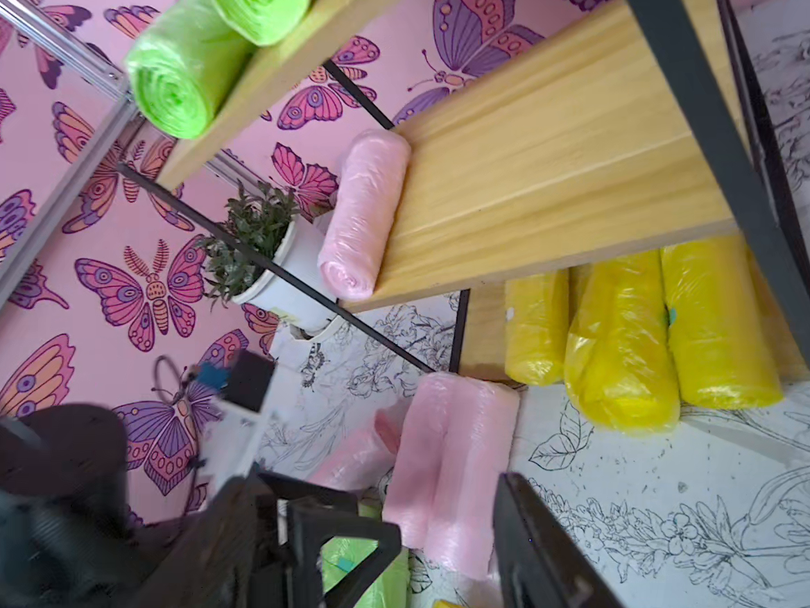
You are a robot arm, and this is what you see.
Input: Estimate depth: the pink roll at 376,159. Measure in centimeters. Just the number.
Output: 39.4
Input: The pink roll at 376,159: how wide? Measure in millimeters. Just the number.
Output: 48
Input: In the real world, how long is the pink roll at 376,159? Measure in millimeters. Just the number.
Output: 139
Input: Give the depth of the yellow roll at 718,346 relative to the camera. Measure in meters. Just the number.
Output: 0.293
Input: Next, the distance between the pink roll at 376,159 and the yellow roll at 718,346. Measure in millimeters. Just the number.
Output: 267
